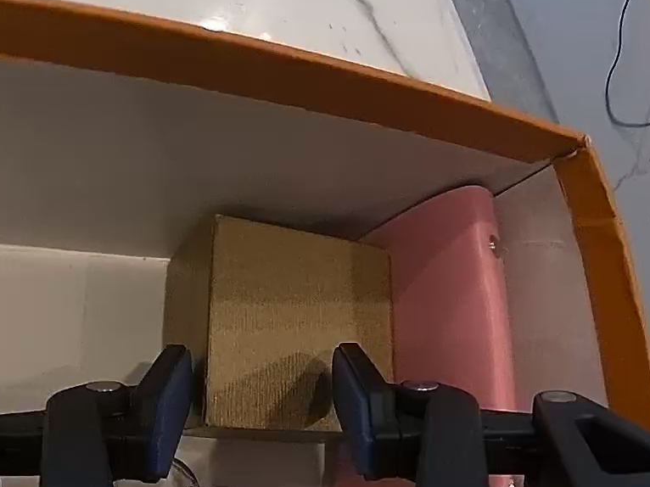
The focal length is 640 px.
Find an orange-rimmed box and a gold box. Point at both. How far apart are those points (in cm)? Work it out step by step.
Orange-rimmed box: pixel (96, 34), depth: about 10.5 cm
Gold box: pixel (291, 314), depth: about 17.4 cm
Offset across the image: about 7.0 cm
Depth offset = 17.4 - 10.5 = 6.9 cm
Total distance = sqrt(offset across the image^2 + depth offset^2) = sqrt(7.0^2 + 6.9^2) = 9.8 cm
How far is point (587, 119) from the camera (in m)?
1.09
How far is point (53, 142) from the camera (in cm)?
13.6
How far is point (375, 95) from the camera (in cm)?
13.2
